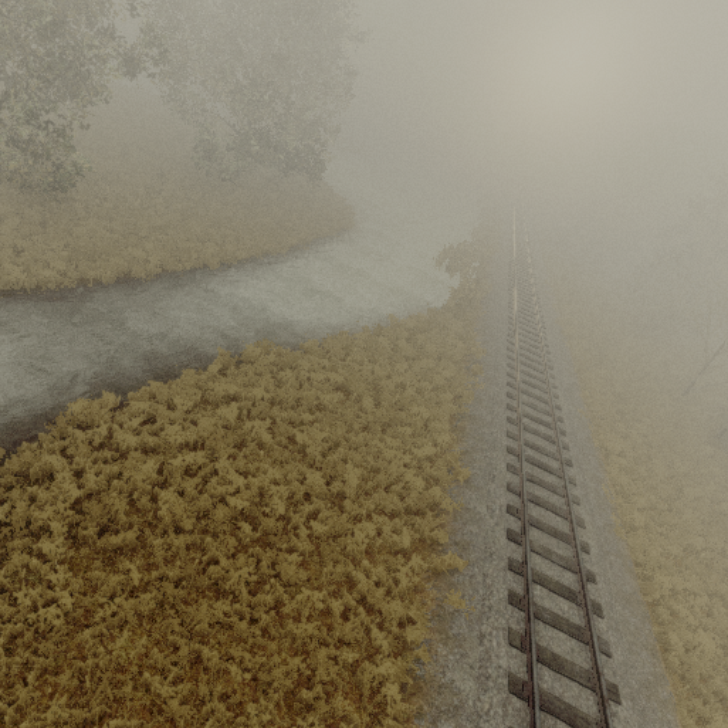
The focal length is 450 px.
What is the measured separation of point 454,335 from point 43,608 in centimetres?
2026

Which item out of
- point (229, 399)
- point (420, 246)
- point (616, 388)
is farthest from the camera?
point (420, 246)

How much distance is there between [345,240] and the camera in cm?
3261

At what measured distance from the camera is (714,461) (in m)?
22.2

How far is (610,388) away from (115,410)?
79.6 feet

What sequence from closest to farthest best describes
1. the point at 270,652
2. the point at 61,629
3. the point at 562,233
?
1. the point at 61,629
2. the point at 270,652
3. the point at 562,233

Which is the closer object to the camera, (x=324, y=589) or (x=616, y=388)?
(x=324, y=589)

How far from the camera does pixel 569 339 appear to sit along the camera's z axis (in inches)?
1201

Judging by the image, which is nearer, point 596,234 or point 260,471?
point 260,471

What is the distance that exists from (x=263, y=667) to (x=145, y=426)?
21.5 ft

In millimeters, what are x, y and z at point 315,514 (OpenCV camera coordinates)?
(-1312, 3938, 12213)

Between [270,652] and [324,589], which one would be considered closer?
[270,652]

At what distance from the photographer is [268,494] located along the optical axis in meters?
12.2

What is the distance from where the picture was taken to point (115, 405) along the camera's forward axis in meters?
12.6

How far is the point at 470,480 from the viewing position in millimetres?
14779

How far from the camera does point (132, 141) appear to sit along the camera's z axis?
34.2 meters

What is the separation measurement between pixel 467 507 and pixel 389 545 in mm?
2882

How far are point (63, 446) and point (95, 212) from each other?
598 inches

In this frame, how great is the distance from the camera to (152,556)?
31.8 ft

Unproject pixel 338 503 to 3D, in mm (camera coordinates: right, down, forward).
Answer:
(-745, 3805, 12795)

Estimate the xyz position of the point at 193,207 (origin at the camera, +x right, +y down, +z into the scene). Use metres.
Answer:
(-10.53, -9.66, 26.88)
